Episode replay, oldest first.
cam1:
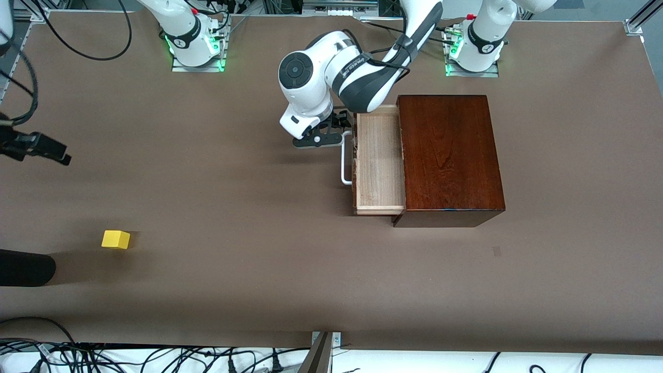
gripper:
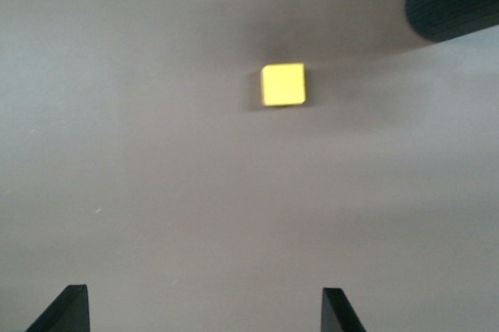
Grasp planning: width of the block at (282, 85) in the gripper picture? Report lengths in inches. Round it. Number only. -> 2
